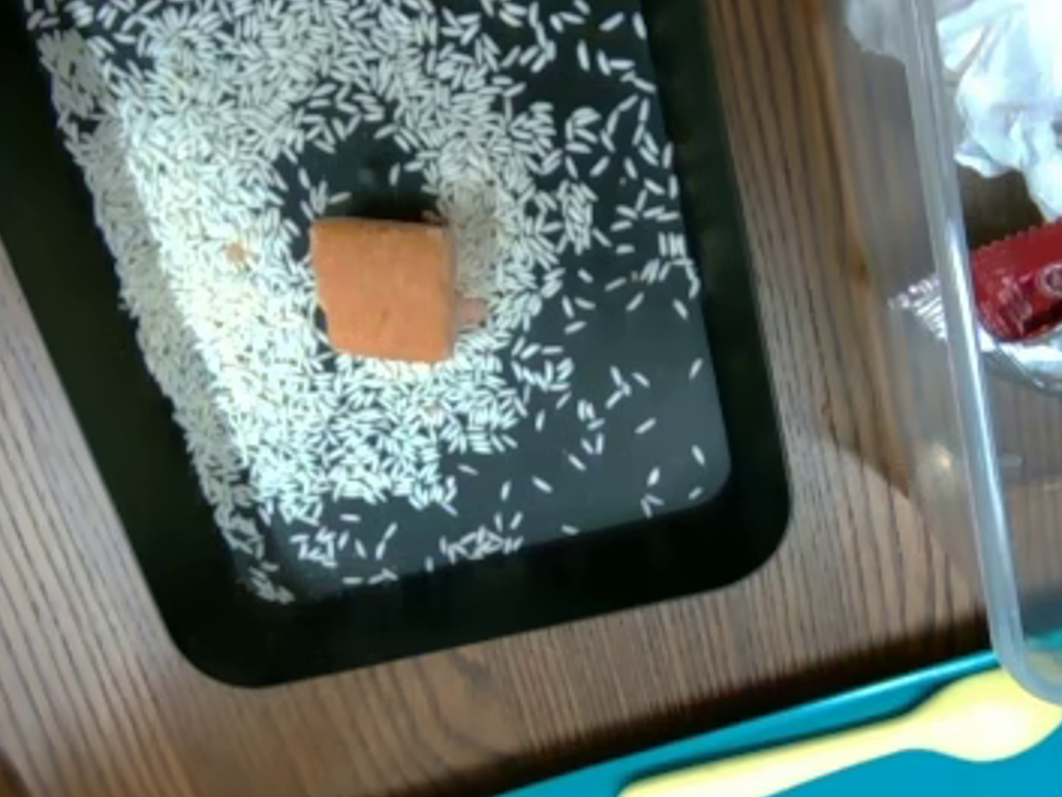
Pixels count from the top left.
With respect to the picture, does the orange cube near (383,260) head down or up to reach the black tray near (254,642)?
[a] up
[b] down
b
Is the orange cube near (383,260) wider than a width of 2 cm?
[a] Yes
[b] No
a
Which way should someone move the black tray near (254,642) so it appears centred left-to-right in the photo, with the camera unchanged?
[a] left
[b] right
b
